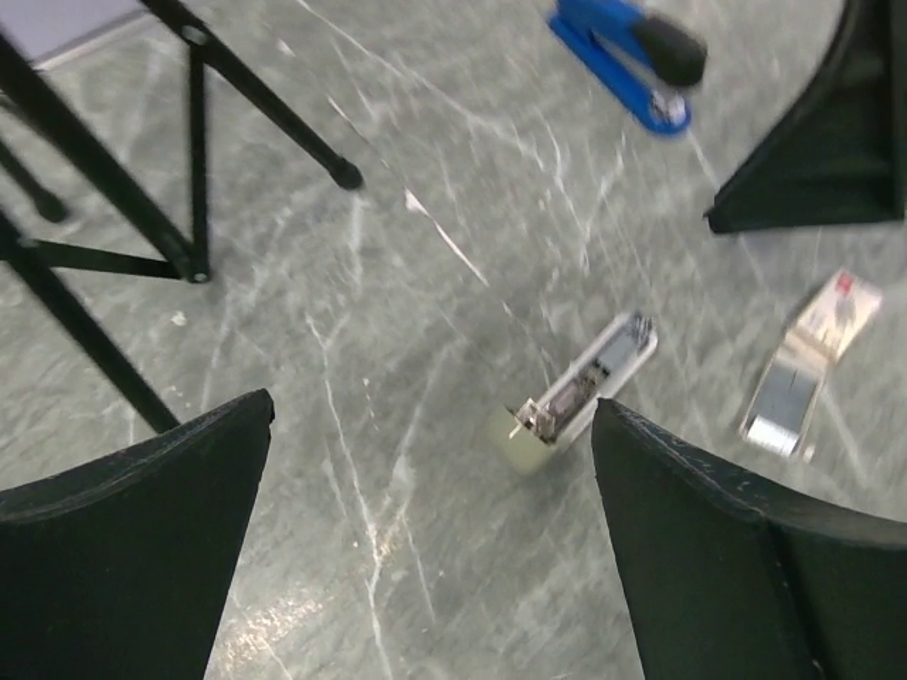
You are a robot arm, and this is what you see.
[request] The stapler at column 618, row 38, relative to the gripper: left side or right side?
[reply] right
[request] Given the gripper's current pointing direction, how far ahead of the fingertips is the stapler at column 618, row 38? Report lengths in centimeters. Roughly is fine. Leave out the unit.
[reply] 34
[request] Work out how far left or right the black tripod stand at column 38, row 105 is from the claw. Report lengths in centimeters. Roughly is fine. Leave out the unit. Positive means right.
[reply] -17
[request] Along the line the hand is pointing, how far ahead of the fingertips does the black tripod stand at column 38, row 105 lie? Report lengths in centimeters. Roughly is fine. Leave out the unit.
[reply] 14
